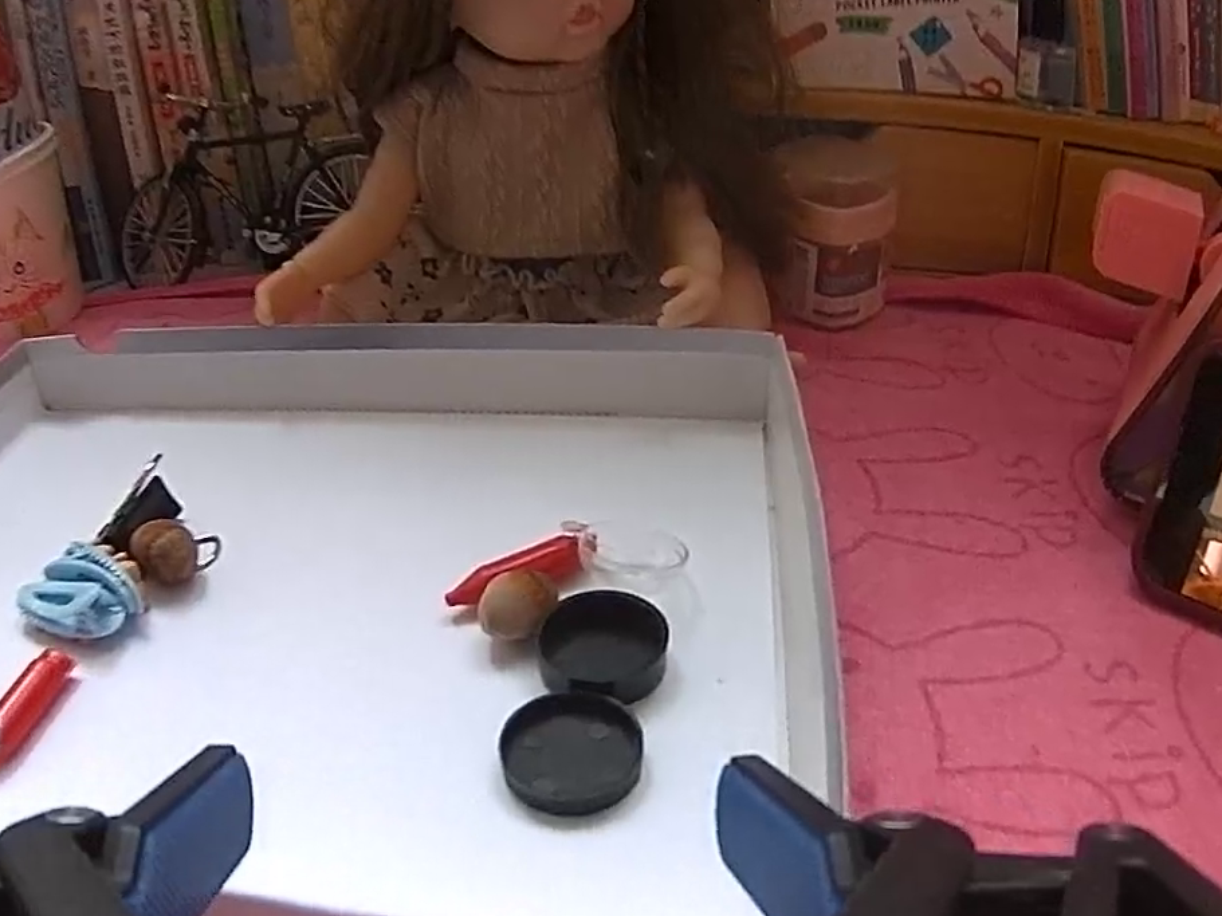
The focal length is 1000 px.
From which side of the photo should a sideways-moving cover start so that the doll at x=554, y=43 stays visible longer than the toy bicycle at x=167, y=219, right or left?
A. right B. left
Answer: B
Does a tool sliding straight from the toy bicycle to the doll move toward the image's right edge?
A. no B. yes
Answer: B
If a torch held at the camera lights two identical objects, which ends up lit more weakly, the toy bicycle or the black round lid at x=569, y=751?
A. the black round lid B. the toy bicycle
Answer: B
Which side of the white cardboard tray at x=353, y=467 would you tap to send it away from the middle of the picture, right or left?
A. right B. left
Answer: A
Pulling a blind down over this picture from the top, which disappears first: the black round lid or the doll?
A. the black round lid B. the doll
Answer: B
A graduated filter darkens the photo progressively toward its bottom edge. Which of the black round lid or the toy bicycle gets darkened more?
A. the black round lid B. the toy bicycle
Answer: A
